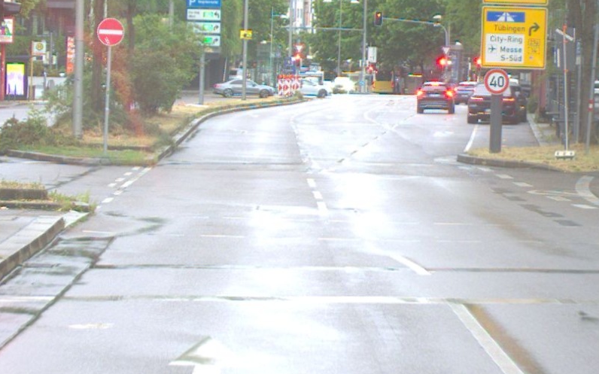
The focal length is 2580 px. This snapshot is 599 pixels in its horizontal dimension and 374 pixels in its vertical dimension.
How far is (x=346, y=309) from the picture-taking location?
19.6m

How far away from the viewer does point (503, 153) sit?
57.7 meters

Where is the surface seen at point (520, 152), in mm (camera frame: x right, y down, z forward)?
(4950, -778, 57750)

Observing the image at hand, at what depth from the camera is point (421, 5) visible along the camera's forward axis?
196 feet

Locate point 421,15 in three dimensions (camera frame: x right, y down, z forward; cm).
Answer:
(281, -393, 5959)

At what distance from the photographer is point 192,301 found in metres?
20.2

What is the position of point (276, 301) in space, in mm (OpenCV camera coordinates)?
(-184, 912, 20696)

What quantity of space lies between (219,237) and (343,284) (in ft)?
22.5

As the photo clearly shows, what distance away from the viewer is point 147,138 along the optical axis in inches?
2364

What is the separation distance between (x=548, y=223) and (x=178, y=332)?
16.7 meters

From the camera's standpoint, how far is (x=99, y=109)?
62.4 m

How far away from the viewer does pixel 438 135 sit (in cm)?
5979

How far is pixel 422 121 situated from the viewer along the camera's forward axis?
59751 millimetres

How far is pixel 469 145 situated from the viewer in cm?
5975
